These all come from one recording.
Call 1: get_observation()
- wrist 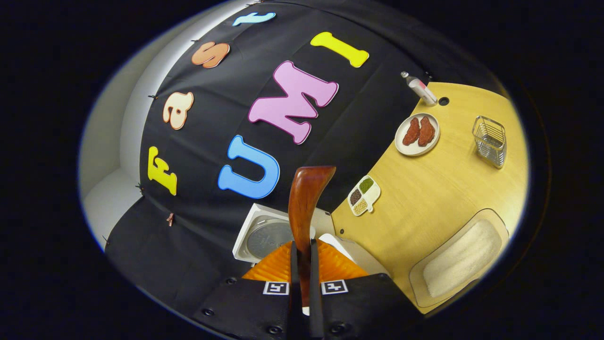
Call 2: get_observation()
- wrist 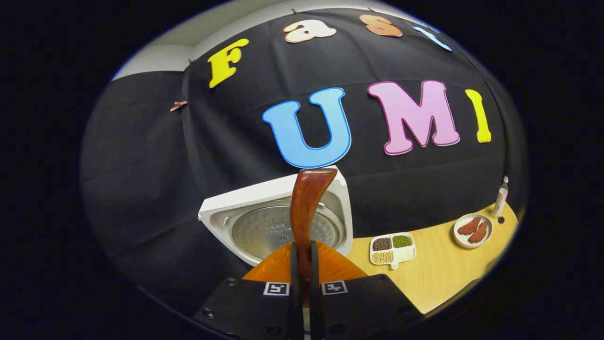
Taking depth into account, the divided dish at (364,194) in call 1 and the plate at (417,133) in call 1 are 356 millimeters apart.
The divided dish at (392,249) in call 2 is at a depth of 381 millimeters.
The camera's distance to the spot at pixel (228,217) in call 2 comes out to 201 millimeters.
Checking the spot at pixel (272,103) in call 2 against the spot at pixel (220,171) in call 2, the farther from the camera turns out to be the spot at pixel (220,171) in call 2.
